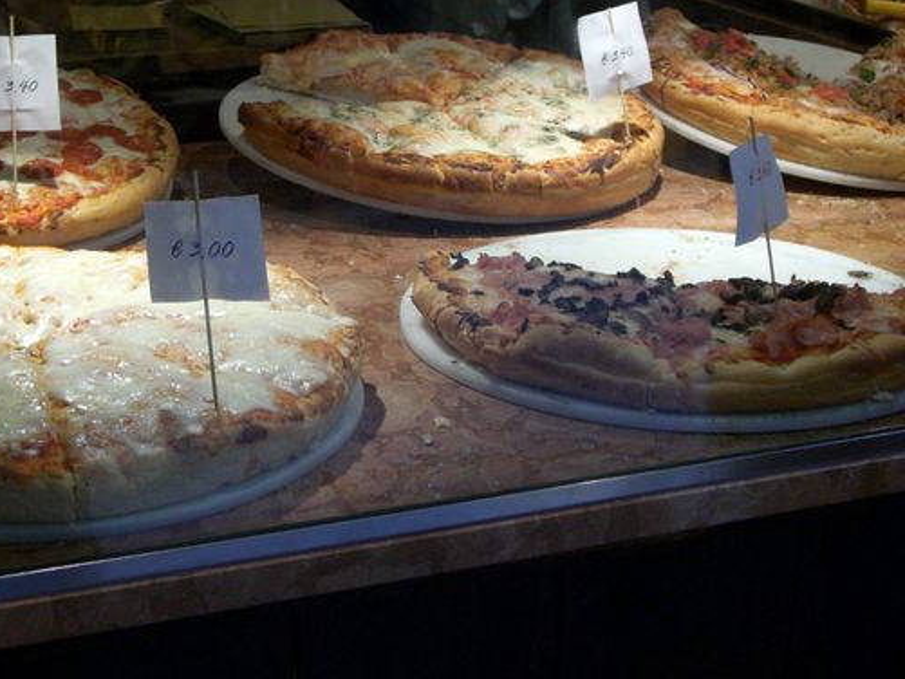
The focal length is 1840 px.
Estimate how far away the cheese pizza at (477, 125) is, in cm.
163.6
